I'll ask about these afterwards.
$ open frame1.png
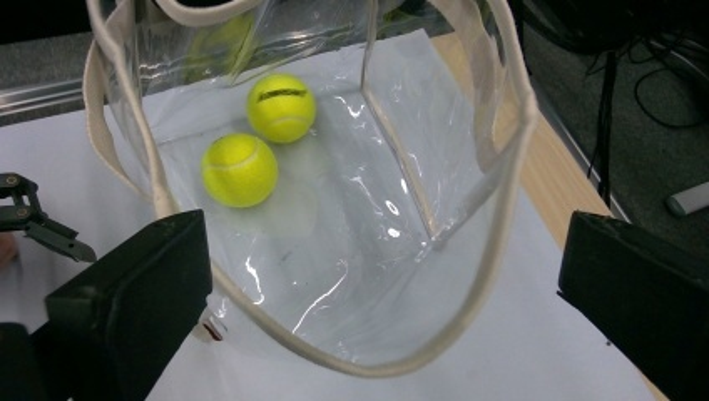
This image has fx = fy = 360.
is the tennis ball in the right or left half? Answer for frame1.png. left
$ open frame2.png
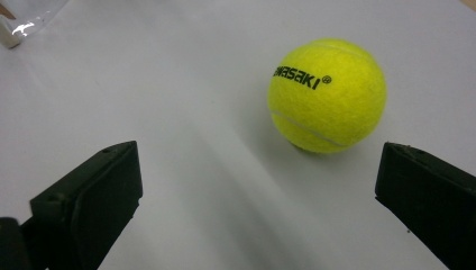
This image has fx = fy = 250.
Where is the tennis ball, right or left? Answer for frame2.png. right
